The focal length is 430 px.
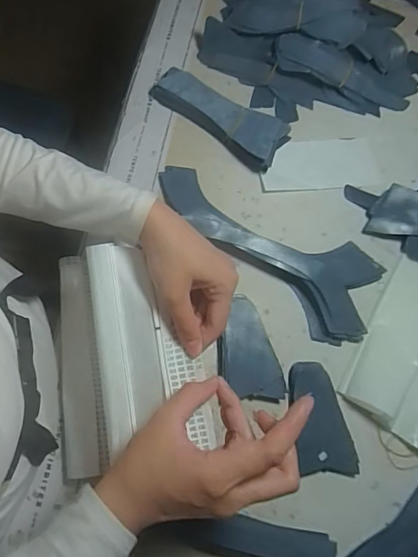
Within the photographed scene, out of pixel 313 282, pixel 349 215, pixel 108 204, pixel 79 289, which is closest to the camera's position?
pixel 108 204

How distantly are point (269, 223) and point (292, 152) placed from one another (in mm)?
101

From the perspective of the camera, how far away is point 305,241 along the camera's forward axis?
1.752 ft

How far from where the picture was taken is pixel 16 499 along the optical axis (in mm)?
355

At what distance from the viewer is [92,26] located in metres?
1.937

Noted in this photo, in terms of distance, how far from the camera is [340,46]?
53.9 centimetres

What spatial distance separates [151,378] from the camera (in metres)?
0.368

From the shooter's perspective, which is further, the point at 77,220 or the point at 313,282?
the point at 313,282

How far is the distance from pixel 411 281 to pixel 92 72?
2.050 m

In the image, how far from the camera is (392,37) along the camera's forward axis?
1.875 feet

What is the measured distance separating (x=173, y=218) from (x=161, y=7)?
1.319 feet

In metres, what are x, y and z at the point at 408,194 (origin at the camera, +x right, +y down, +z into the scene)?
(0.219, -0.105, 0.541)

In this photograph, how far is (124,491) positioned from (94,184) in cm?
21.9

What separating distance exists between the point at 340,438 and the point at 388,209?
0.252 metres

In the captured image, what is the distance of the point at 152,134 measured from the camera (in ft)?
1.717

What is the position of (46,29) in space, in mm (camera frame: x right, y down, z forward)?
(-829, -1293, 1937)

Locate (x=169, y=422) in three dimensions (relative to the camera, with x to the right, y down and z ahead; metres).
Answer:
(-0.032, 0.096, 0.329)

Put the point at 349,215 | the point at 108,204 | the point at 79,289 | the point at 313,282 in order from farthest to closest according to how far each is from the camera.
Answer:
the point at 349,215 > the point at 313,282 > the point at 79,289 > the point at 108,204

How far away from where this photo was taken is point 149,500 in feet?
1.021

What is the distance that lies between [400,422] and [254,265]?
20.0 centimetres

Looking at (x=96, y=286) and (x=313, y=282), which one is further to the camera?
(x=313, y=282)

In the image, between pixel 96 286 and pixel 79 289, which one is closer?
pixel 96 286

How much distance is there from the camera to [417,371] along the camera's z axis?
521mm
